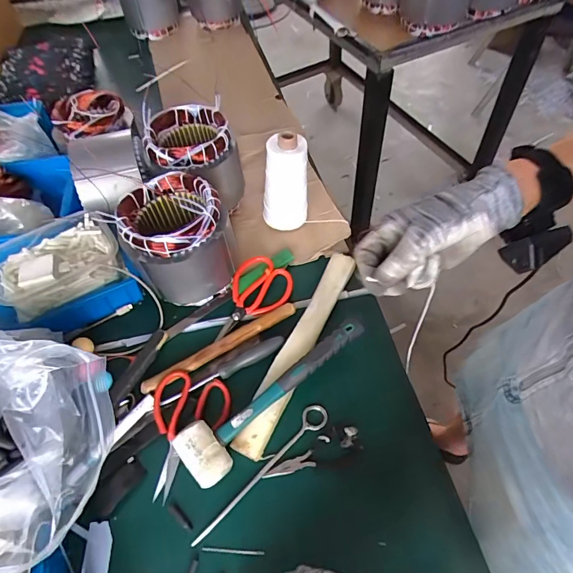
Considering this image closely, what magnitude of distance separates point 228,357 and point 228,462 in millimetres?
155

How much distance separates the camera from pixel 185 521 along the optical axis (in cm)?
48.8

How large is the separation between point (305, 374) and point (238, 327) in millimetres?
139

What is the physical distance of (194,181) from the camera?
22.64 inches

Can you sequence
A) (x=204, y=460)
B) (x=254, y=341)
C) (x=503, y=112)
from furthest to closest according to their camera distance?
(x=503, y=112) → (x=254, y=341) → (x=204, y=460)

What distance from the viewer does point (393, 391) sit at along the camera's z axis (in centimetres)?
55.2

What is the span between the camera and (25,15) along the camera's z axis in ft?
3.759

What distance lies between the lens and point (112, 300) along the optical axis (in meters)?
0.628

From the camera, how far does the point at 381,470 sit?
512mm

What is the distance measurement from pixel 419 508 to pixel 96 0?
1.402m

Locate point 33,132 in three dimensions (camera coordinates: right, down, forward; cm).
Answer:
(-45.5, -27.7, 73.2)

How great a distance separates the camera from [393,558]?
461mm

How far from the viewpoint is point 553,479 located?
1.258 feet

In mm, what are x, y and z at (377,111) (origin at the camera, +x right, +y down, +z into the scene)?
(244, -473, 1097)

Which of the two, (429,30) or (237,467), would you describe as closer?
(237,467)

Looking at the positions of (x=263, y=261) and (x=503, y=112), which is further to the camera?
(x=503, y=112)

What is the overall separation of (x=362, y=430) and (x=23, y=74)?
1.065 m

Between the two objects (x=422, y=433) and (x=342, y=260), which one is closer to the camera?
(x=422, y=433)

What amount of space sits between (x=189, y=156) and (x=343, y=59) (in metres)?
1.836

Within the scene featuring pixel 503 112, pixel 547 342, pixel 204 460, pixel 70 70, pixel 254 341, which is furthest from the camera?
pixel 503 112

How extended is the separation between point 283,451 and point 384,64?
2.953 ft

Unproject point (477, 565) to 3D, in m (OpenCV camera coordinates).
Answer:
(0.206, 0.302, 0.440)

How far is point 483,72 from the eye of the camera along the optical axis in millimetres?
2435
